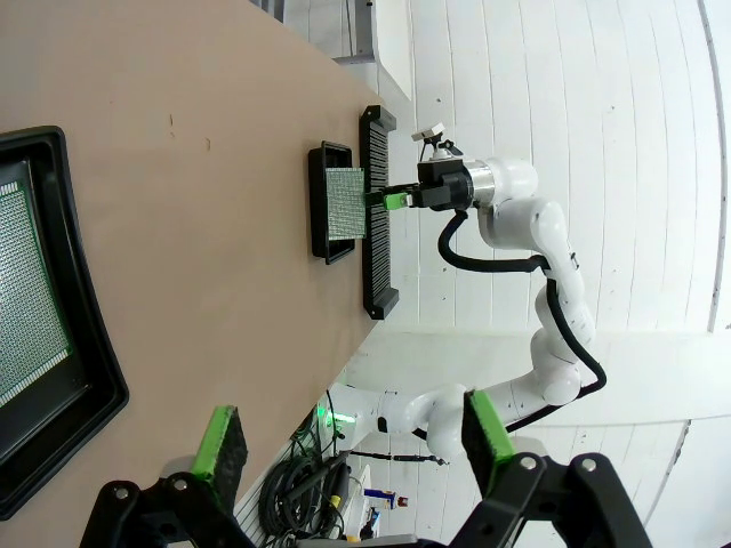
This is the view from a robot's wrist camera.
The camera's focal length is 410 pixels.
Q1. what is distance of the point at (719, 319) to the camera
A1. approximately 1676 mm

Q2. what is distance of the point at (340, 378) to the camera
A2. approximately 2324 mm

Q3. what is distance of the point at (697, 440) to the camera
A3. approximately 1811 mm

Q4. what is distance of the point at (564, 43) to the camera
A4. approximately 1682 mm

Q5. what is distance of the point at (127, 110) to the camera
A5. approximately 261 mm

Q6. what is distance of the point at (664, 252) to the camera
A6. approximately 1762 mm

